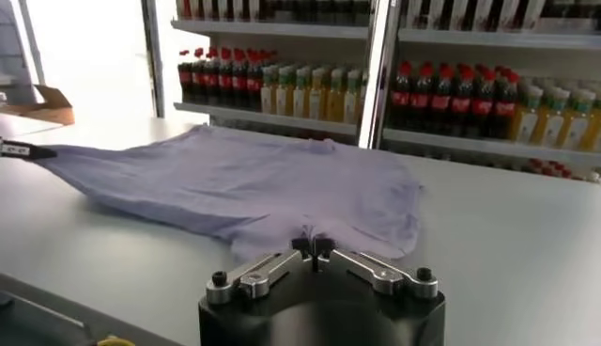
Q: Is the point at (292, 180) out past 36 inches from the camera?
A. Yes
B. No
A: B. No
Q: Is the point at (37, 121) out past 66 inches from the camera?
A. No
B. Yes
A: A. No
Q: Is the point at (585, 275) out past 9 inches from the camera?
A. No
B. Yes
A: B. Yes
